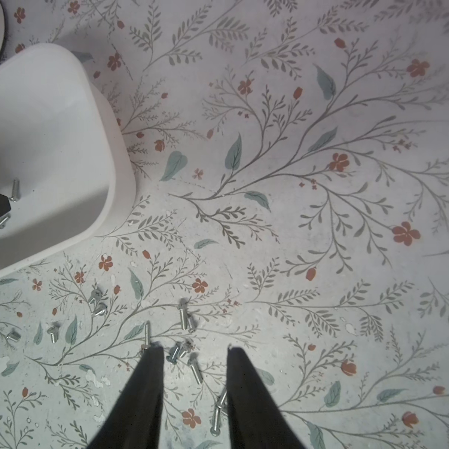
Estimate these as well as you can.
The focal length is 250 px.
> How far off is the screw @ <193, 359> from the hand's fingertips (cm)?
17
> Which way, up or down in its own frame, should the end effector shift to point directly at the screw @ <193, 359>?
down
